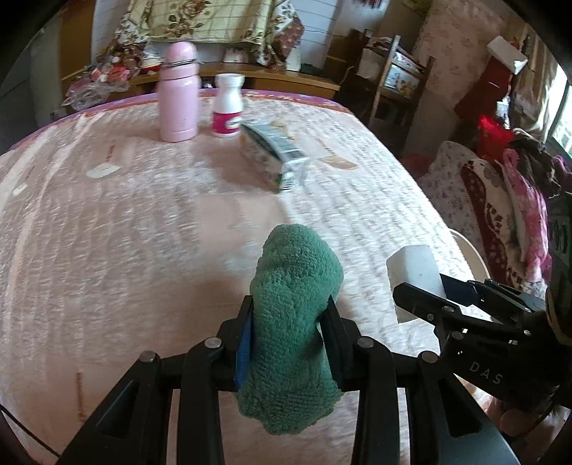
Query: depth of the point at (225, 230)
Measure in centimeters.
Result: 21 centimeters from the camera.
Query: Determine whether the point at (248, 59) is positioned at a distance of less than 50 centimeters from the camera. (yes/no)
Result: No.
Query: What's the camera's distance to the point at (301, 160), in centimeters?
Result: About 23 centimeters.
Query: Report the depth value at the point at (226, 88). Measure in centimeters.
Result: Its depth is about 26 centimeters.
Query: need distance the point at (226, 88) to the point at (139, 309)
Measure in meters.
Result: Close to 0.31 meters.
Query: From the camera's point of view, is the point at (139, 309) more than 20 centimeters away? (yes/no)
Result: No.
